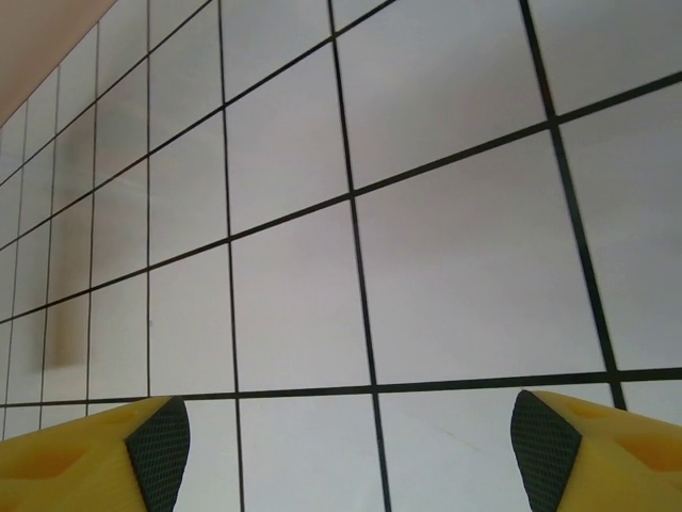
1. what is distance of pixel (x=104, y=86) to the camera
42.6 cm.
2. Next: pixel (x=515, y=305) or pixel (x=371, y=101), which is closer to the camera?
Pixel (x=515, y=305).
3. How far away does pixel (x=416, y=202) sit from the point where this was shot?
20.2 cm.
